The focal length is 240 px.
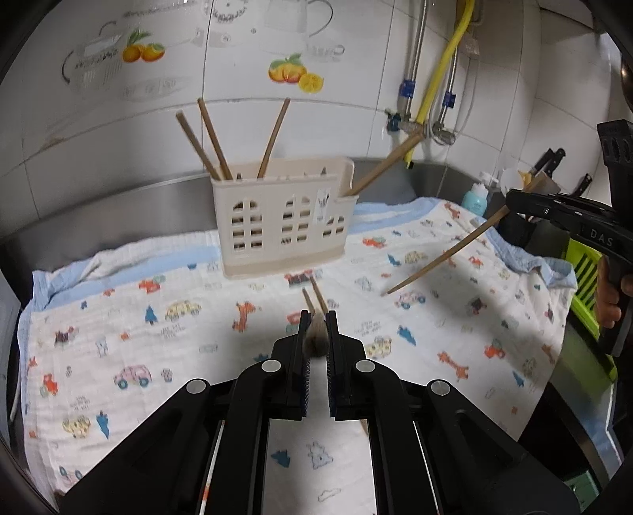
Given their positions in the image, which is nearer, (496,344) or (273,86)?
(496,344)

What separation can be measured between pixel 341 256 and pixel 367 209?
0.19 metres

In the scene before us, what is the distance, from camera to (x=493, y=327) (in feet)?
0.99

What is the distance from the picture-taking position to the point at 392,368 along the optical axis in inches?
9.75

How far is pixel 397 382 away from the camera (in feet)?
0.23

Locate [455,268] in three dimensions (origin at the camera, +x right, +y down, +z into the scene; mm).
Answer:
(257, 23, 408)

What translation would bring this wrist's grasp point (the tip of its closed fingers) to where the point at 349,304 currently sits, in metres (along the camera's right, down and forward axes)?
(0.041, 0.029, 0.185)

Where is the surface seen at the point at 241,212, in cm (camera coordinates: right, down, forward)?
(-8.9, -5.0, 26.8)

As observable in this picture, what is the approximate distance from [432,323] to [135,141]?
1.642ft

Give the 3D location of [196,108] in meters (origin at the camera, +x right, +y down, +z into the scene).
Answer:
(-0.179, -0.214, 0.274)

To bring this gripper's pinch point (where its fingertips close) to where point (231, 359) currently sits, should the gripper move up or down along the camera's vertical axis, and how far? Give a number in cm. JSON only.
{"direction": "down", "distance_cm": 7.5}

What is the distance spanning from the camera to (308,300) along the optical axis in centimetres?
31.1

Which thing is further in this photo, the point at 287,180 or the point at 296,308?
the point at 296,308

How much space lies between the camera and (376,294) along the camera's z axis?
13.19 inches

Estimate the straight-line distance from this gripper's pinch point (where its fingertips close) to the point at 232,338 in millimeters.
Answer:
167

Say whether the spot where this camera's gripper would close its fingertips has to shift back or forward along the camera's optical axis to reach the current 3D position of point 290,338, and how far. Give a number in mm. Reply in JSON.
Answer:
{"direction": "back", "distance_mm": 31}

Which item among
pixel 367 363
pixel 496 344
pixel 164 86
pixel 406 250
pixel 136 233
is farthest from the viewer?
pixel 406 250

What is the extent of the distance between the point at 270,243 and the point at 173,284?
0.495 feet

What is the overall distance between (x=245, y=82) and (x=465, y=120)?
1.962ft

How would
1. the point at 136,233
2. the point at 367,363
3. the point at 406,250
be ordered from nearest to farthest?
the point at 367,363
the point at 136,233
the point at 406,250

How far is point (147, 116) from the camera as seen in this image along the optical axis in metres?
0.24

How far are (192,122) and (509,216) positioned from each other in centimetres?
71.4

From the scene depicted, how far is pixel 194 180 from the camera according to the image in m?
0.32

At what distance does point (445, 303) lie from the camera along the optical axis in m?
0.34

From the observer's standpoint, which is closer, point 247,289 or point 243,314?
point 243,314

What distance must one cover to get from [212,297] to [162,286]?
0.08 m

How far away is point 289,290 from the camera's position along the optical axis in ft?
1.06
